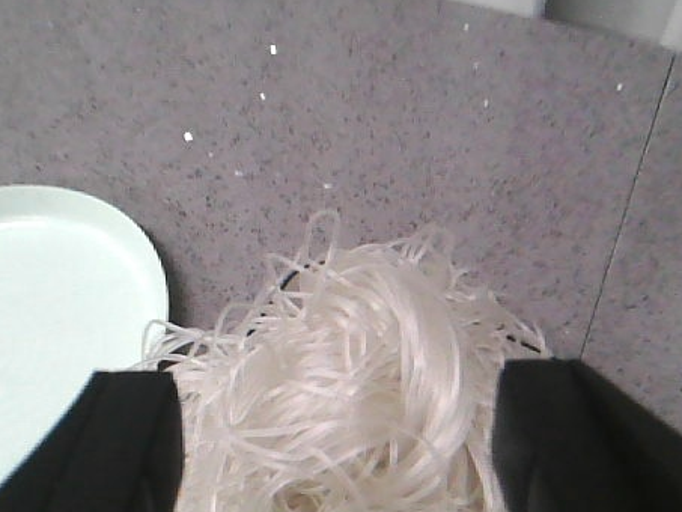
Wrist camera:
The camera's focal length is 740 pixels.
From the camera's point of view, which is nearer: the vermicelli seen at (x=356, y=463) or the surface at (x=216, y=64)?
The vermicelli seen at (x=356, y=463), I think.

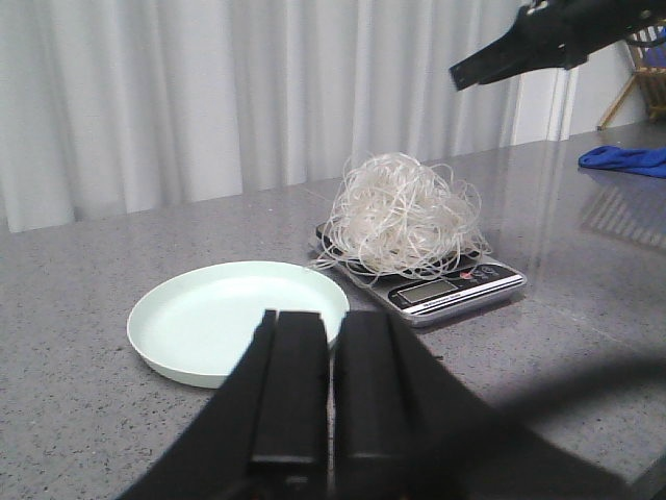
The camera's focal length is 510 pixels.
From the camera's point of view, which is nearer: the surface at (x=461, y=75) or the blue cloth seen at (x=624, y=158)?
The surface at (x=461, y=75), I think.

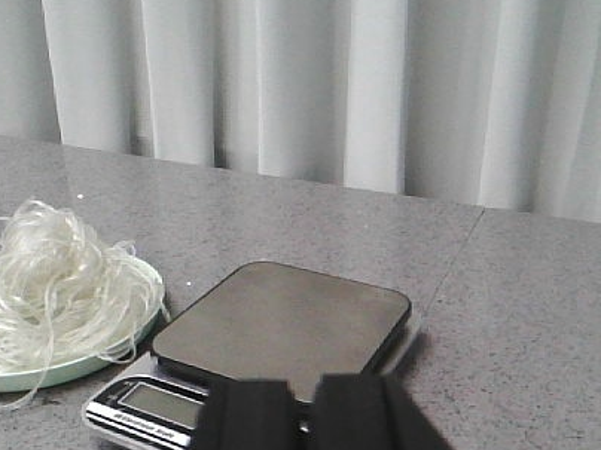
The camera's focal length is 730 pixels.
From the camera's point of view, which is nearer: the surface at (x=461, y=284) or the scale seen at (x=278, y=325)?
The scale seen at (x=278, y=325), I think.

